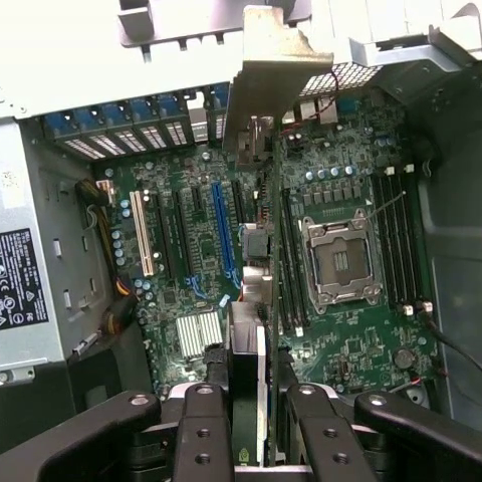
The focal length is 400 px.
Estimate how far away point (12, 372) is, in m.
0.26
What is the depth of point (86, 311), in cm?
32.5
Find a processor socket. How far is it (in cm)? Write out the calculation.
Pixel: (340, 271)
Edges: (335, 223), (346, 300)
Size in the image = sqrt((346 - 335)^2 + (300 - 223)^2) = 78 px
Physical size ≈ 8.1 cm
Distance = focal length * physical size / size in the image = 400 * 8.1 / 78 = 41.5 cm
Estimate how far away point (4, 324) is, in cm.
26.2
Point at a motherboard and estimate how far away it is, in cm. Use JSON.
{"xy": [187, 210], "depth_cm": 40.4}
